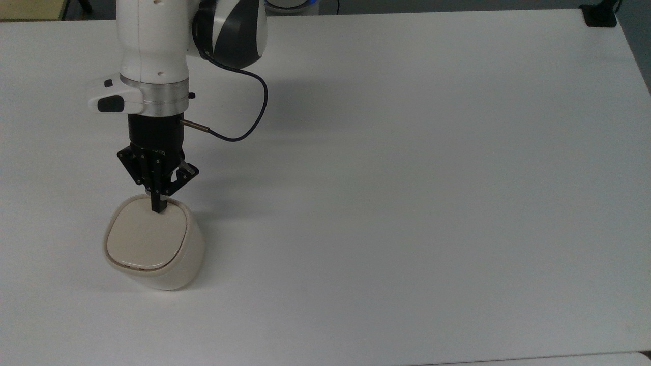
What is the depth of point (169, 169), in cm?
66.8
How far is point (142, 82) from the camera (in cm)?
57.3
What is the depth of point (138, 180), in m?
0.70
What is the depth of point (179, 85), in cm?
59.8
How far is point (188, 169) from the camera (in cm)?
67.0
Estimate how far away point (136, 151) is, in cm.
67.5
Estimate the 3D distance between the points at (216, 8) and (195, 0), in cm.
3.0
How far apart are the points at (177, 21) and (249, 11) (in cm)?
10.5
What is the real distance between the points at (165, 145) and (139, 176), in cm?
9.6
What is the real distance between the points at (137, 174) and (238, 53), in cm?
24.7
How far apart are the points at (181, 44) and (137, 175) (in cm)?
23.0
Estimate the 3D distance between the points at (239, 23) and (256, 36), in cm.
2.9
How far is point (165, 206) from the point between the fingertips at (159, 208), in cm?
1.6
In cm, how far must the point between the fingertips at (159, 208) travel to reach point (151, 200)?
2.4
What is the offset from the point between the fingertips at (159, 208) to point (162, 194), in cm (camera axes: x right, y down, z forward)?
1.5, -2.4, -2.7
